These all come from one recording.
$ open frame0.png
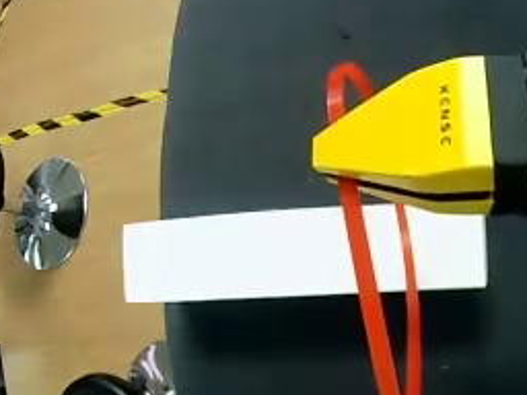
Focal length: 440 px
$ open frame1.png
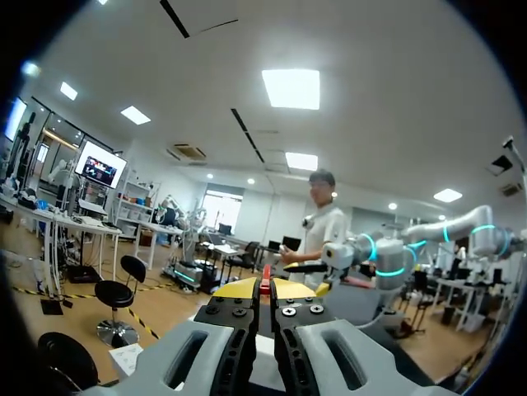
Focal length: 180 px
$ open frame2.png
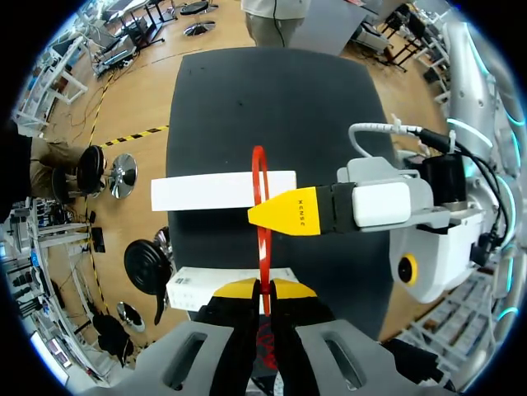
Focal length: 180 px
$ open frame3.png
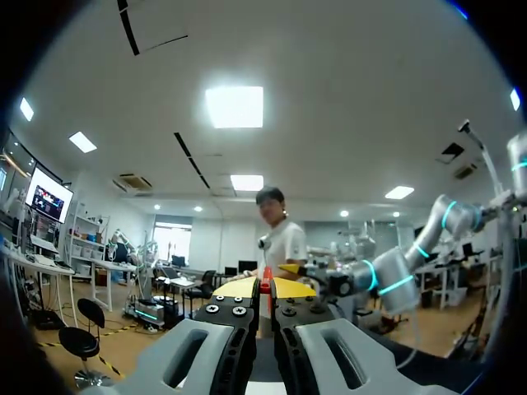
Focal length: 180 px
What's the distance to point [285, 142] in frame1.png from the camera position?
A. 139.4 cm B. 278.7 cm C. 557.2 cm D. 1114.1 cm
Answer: B.
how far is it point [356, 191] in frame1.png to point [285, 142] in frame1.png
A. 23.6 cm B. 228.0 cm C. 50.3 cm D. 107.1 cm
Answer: B.
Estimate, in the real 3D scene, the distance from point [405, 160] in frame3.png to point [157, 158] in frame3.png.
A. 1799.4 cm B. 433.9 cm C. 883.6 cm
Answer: B.
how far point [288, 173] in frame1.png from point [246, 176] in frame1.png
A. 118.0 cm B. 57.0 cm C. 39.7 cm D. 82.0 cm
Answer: A.
